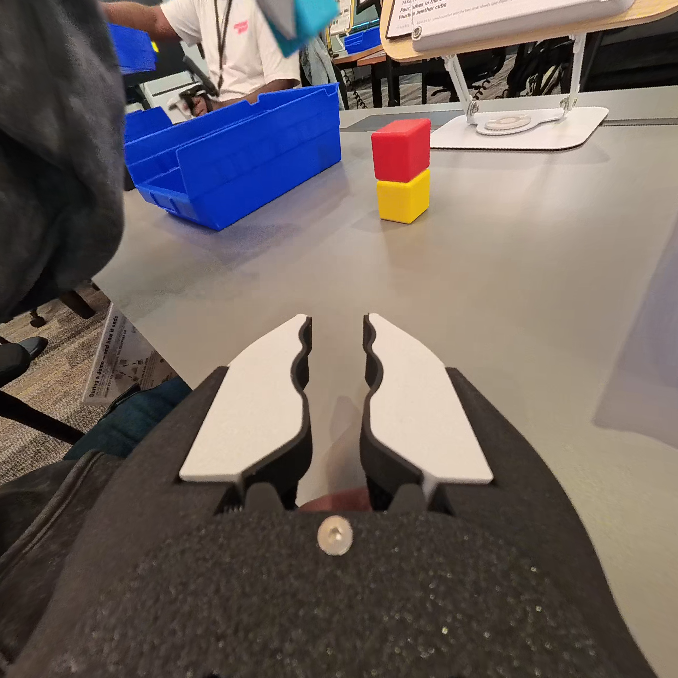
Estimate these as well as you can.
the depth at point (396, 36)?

approximately 376 mm

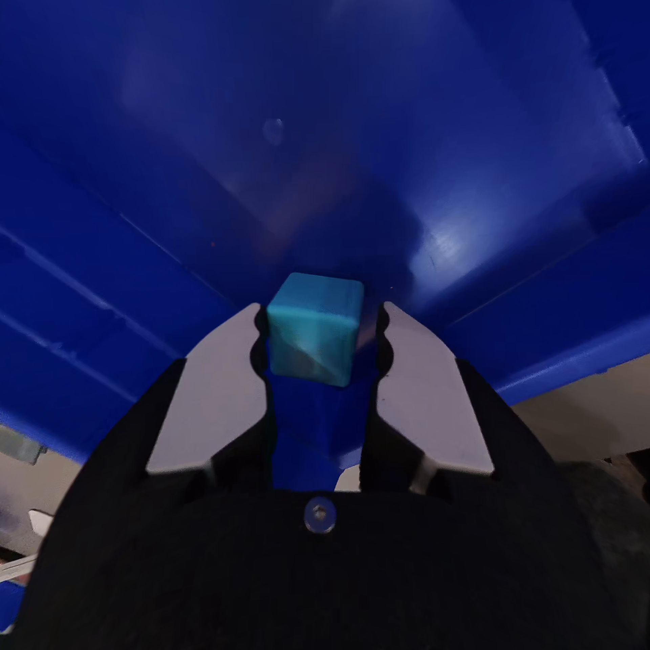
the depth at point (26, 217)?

approximately 120 mm

